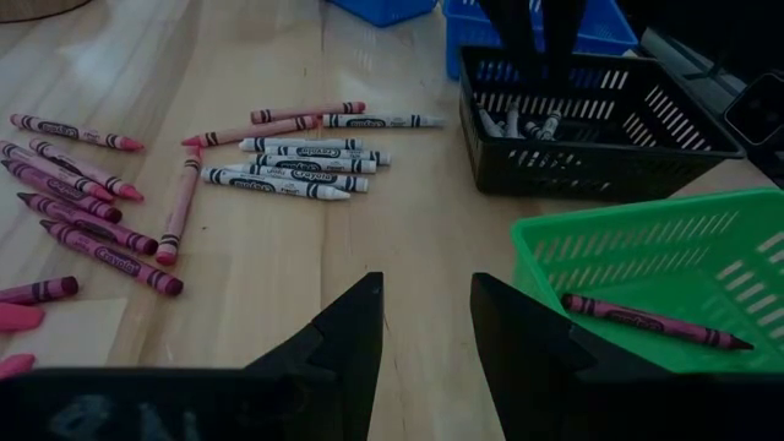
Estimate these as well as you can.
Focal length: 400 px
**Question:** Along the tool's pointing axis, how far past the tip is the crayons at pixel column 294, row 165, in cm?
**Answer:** 15.8 cm

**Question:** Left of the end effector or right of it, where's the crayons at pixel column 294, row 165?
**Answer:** left

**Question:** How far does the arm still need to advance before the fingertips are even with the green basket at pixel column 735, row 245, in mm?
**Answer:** 97 mm

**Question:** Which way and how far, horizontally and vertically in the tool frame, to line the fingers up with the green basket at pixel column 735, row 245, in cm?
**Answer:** 17.1 cm to the right and 2.7 cm down

